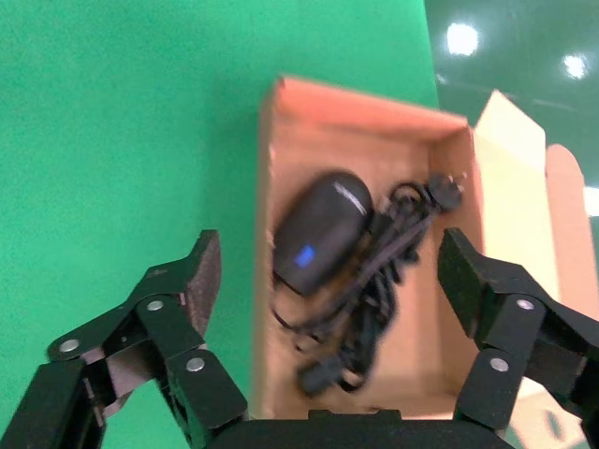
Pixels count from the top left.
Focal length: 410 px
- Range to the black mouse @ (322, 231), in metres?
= 0.303
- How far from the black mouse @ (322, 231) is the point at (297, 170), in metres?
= 0.063
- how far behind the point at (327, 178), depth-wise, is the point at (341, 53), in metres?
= 0.067
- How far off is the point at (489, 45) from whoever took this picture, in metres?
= 0.489
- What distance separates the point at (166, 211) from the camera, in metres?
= 0.297
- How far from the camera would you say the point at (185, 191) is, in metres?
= 0.305
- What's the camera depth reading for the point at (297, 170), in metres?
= 0.338
